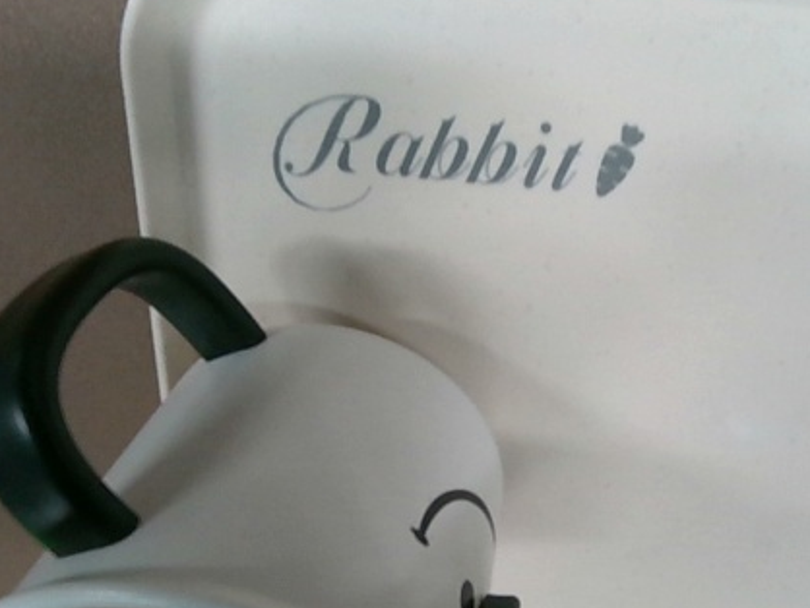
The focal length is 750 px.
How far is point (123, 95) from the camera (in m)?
0.180
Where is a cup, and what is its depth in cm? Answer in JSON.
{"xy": [289, 527], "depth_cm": 12.6}
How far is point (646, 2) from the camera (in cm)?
15.8
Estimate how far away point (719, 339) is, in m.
0.186
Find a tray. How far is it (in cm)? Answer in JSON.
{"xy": [750, 223], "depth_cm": 17.4}
